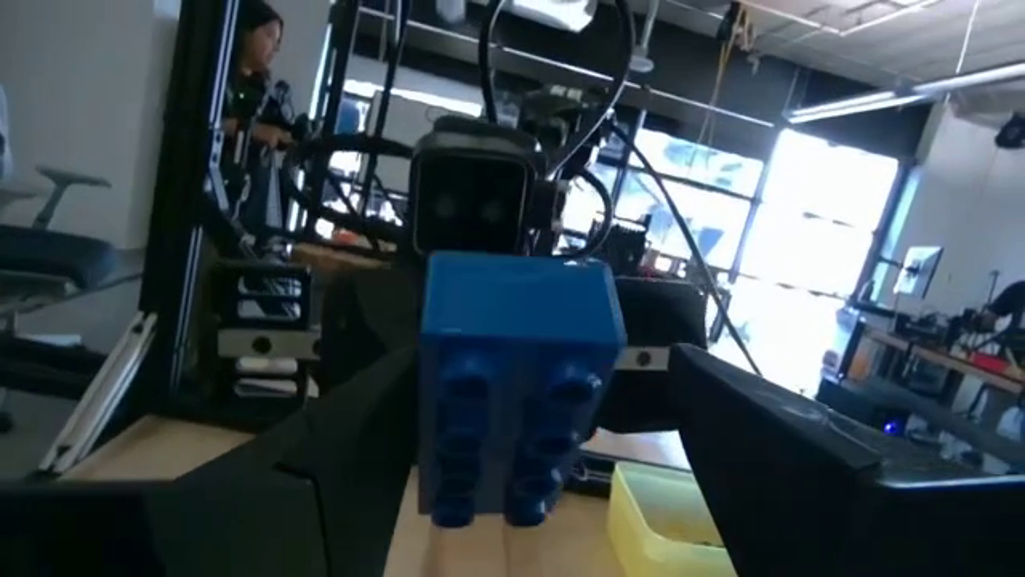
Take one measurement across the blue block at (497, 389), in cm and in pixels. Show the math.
True size ≈ 3.2 cm
Edge pixels: (419, 389), (600, 391)
Size in pixels = sqrt((600 - 419)^2 + (391 - 389)^2) = 181 px
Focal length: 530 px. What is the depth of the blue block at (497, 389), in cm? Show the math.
Distance = focal length * true size / size in pixels = 530 * 3.2 / 181 = 9.4 cm
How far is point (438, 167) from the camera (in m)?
0.201
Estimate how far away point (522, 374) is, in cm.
9.0
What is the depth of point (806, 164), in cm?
427.0
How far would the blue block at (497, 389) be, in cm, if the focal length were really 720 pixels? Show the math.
Distance = focal length * true size / size in pixels = 720 * 3.2 / 181 = 12.7 cm
